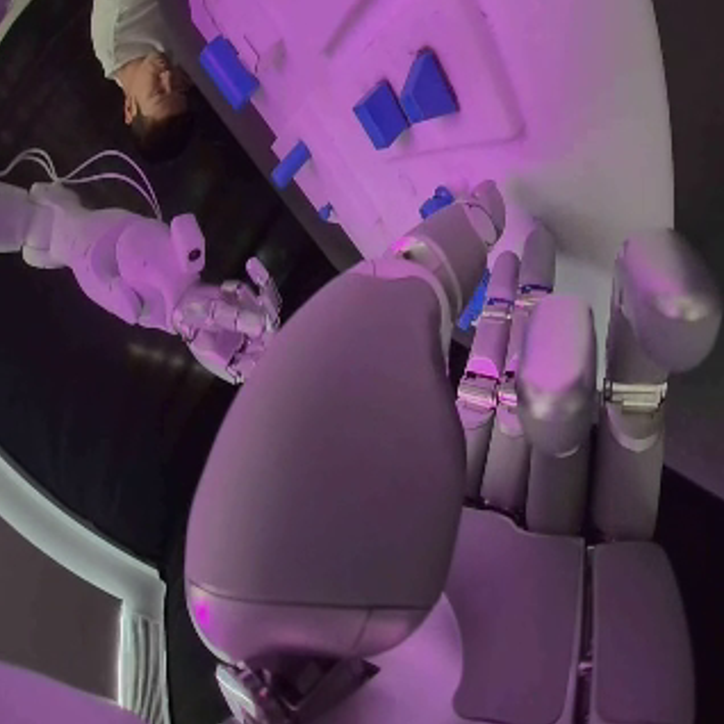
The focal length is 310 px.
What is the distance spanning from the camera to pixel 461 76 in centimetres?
8.6

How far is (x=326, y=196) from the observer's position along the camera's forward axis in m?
0.31

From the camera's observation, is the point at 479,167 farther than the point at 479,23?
Yes

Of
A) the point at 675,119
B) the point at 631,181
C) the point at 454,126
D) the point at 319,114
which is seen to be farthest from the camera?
the point at 319,114

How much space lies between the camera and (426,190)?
0.17 metres

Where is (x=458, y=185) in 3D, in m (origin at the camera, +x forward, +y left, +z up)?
(0.145, -0.049, 0.074)

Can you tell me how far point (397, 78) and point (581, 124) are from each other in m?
0.08

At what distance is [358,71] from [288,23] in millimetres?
71

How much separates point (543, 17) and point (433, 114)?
48 millimetres

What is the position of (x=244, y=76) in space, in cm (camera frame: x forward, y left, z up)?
(22.8, 11.7, 20.3)

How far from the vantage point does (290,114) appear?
0.798 ft

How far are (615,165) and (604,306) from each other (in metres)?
0.07

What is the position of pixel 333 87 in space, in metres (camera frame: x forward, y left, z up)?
(0.163, 0.023, 0.135)

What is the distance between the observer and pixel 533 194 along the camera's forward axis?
4.31 inches

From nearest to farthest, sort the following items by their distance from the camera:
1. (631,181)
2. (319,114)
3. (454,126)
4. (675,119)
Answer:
1. (675,119)
2. (631,181)
3. (454,126)
4. (319,114)

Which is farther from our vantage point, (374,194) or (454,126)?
(374,194)

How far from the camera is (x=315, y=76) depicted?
0.17 meters

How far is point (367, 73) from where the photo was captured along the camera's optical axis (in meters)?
0.12

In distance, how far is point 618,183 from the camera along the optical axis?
73mm

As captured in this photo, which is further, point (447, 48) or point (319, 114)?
point (319, 114)

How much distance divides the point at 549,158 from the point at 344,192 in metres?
0.20

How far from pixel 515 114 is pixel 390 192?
0.14 metres

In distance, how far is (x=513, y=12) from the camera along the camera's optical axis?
0.06 meters
